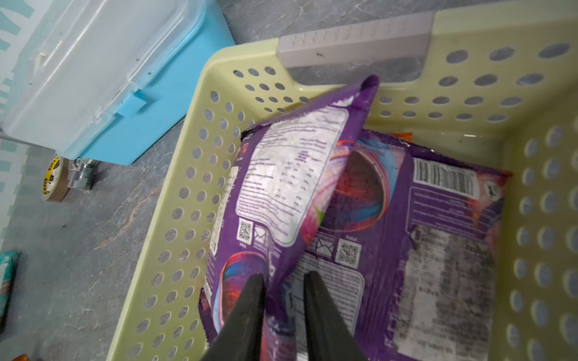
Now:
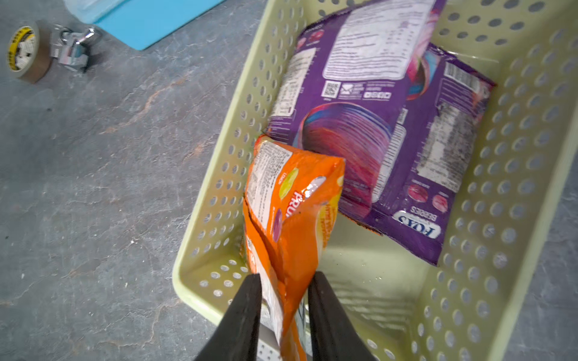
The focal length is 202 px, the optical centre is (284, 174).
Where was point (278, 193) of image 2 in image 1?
out of view
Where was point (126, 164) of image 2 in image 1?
[109, 282]
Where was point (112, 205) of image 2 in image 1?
[93, 330]
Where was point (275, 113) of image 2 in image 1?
[210, 244]
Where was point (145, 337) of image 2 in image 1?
out of view
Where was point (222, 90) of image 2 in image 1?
hidden
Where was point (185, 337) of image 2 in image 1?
out of view
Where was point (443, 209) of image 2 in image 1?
out of view
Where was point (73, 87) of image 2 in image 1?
[82, 203]
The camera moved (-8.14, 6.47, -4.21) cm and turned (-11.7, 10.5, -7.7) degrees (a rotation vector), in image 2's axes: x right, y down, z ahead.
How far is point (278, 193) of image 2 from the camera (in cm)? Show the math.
Match in image 1: out of view, so can't triangulate
Depth ≈ 11.4 cm
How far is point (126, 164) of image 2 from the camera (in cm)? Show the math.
Match in image 1: (109, 282)
Lens distortion: small, but non-square pixels can throw off triangulation
Depth ≈ 30.1 cm
